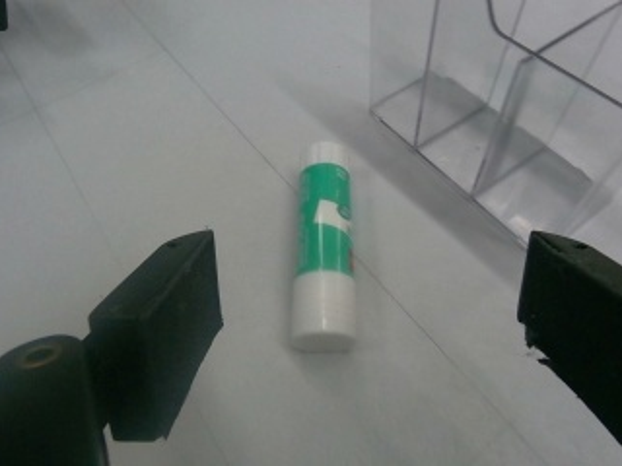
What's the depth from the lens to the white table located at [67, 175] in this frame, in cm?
It's 24.2 cm away.

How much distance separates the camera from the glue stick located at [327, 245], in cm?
17.3 cm or so.

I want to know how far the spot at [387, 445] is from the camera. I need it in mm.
That's 156 mm.

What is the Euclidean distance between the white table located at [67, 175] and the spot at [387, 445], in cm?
Around 21.7 cm, point to point.

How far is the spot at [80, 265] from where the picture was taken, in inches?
The depth is 8.3 in.

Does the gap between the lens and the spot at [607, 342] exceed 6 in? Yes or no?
no

